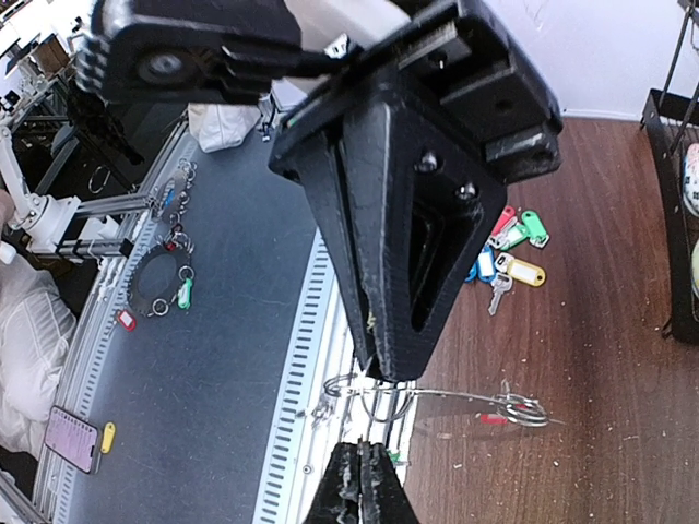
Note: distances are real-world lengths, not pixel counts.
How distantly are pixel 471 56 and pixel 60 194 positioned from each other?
309.5 centimetres

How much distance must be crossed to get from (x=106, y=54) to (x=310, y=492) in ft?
1.325

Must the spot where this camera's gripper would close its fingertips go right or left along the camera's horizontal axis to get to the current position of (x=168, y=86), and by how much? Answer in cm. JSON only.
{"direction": "left", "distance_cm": 5.1}

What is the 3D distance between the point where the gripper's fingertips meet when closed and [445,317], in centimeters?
5.1

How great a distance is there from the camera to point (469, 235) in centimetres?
12.0

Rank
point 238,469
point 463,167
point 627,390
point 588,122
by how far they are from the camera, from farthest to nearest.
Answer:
point 588,122 → point 238,469 → point 627,390 → point 463,167

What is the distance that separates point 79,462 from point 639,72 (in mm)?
1097

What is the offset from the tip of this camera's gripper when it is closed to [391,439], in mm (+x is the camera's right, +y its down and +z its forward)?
(37, 133, 261)

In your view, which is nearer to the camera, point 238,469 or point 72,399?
point 238,469

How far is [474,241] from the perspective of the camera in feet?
0.394

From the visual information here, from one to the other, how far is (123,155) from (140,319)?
6.608ft

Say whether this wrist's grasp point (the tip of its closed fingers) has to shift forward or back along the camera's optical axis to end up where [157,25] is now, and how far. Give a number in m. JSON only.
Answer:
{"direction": "back", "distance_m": 0.033}

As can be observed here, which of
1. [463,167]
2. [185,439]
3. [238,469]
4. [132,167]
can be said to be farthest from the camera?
[132,167]

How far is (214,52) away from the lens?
0.075 meters

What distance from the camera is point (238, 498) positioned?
1.141 feet

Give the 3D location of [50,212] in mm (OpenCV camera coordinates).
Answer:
(-708, -108, 661)

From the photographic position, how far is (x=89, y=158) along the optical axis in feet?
7.429

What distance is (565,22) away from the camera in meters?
0.435

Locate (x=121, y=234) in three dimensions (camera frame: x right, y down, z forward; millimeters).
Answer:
(-465, -49, 643)

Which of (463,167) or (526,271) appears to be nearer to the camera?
(463,167)

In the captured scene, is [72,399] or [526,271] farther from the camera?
[72,399]

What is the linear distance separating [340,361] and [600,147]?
0.493 m

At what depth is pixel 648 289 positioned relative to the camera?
35.0 centimetres

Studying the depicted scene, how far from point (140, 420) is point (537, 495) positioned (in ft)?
1.643

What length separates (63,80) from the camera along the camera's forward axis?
2058mm

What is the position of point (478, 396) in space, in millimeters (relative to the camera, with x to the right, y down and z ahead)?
(130, 144, 353)

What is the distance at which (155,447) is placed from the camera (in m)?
0.401
